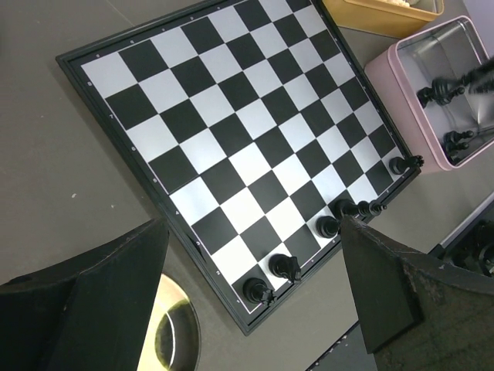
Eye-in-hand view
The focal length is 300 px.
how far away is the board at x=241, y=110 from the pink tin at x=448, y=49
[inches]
15.8
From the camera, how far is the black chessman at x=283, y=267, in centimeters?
29.9
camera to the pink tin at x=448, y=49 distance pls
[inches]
19.3
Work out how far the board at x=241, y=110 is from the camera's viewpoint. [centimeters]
32.7
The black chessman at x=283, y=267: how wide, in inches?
0.9
